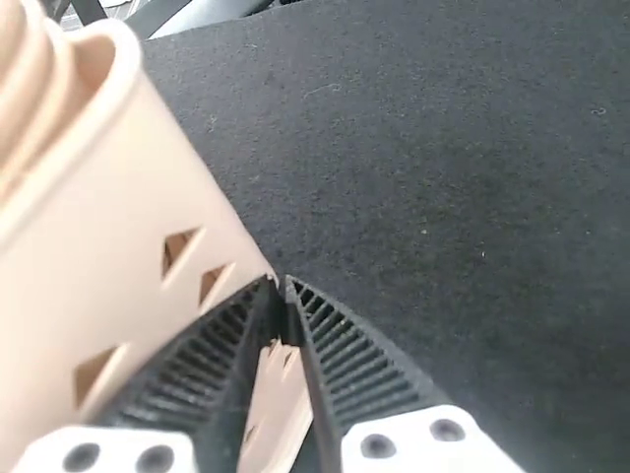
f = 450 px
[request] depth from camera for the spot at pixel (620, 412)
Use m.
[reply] 0.162
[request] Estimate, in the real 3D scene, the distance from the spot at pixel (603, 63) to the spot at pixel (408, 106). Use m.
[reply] 0.102
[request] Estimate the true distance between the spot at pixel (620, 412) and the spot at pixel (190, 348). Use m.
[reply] 0.159
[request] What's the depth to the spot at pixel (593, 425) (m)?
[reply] 0.163
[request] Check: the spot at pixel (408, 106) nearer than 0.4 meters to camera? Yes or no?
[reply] Yes
